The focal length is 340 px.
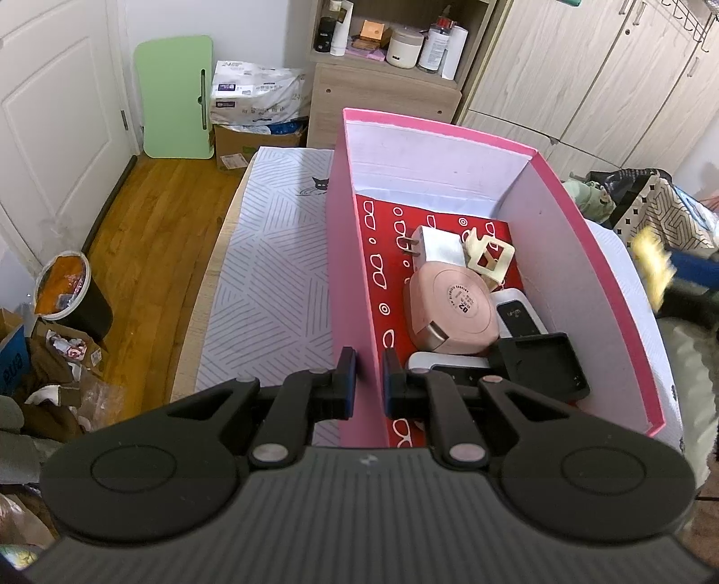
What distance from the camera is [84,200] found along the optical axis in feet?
3.009

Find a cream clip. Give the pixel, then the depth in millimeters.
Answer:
(490, 258), 323 millimeters

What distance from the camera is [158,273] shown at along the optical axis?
1008 millimetres

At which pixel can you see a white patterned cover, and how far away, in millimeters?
(270, 270), 292 millimeters

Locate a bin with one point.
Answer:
(68, 292)

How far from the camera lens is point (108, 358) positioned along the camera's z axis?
818 mm

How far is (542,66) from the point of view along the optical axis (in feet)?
2.572

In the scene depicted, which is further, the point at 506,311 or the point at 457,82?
the point at 457,82

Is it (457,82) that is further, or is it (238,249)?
(457,82)

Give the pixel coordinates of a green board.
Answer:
(178, 97)

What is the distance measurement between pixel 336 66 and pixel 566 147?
0.862 m

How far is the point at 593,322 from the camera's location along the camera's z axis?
237 millimetres

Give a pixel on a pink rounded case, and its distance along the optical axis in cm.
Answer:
(454,315), 25.6 cm

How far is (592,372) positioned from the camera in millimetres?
232

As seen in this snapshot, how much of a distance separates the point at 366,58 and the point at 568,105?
693mm

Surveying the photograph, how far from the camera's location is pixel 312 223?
1.092 feet

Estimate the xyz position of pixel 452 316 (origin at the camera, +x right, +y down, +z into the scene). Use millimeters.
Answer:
(68, 25, 255)

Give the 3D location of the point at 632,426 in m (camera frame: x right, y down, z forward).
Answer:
(0.202, 0.107, 0.178)

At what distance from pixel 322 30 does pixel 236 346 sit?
983 mm

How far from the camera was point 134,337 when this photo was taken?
87.8 centimetres

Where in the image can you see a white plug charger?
(438, 247)

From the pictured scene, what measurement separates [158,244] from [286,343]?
107.1 centimetres

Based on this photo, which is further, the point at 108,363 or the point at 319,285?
the point at 108,363
